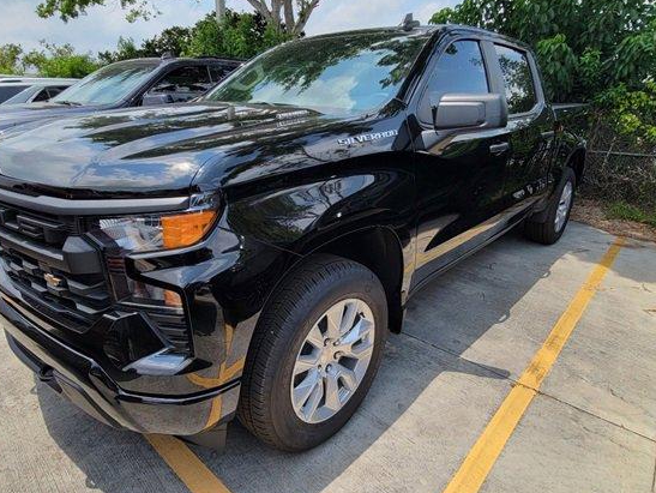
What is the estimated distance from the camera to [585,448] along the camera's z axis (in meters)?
2.26

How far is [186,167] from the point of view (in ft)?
4.96

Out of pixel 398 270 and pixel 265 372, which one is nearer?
pixel 265 372

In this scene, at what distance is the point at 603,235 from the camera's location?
18.2 ft

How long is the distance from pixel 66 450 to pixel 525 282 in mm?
3537

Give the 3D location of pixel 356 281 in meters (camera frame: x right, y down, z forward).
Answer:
(0.12, 0.15, 2.05)

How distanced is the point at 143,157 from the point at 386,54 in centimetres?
165

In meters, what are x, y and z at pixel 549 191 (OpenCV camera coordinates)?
(2.06, -0.52, 4.39)

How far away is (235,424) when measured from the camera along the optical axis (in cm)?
232

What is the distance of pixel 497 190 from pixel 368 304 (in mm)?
1550

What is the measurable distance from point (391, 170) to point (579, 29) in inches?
241

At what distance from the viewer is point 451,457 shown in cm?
217

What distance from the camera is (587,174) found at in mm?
6886

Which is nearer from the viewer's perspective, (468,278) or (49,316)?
(49,316)

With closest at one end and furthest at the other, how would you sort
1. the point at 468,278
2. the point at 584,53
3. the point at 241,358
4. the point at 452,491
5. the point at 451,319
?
1. the point at 241,358
2. the point at 452,491
3. the point at 451,319
4. the point at 468,278
5. the point at 584,53

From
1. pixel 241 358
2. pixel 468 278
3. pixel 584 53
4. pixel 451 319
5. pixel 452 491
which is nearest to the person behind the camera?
pixel 241 358

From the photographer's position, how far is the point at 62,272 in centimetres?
162

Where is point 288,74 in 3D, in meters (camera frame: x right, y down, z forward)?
(-0.25, -1.09, 2.91)

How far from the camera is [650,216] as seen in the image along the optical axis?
6111mm

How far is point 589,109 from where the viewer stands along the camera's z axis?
21.8 ft

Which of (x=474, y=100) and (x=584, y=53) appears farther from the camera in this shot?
(x=584, y=53)

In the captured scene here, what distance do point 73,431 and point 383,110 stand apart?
214cm

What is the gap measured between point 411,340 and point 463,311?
0.61 m
